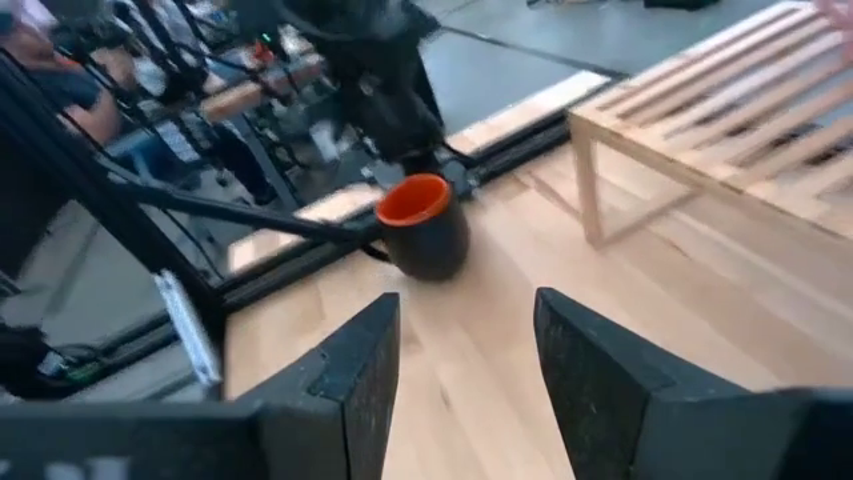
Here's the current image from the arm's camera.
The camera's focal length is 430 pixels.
Input: how much distance between gripper fingers and the red-lined dark mug
Reply in plain English.
Output: Estimated at 36.2 centimeters.
